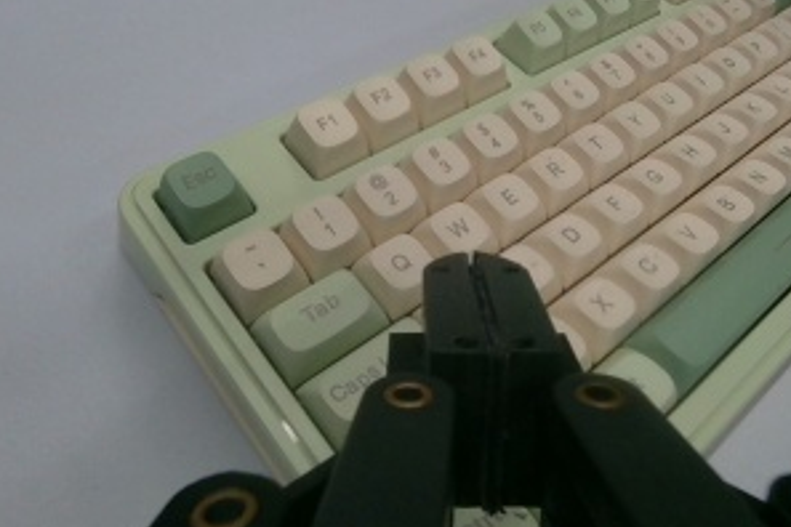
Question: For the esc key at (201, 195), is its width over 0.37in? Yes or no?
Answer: Yes

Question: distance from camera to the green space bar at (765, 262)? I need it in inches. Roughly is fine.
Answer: Around 6in

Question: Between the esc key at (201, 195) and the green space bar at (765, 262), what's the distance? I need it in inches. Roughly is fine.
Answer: Around 6in

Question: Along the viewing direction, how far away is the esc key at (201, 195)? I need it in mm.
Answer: Around 140mm

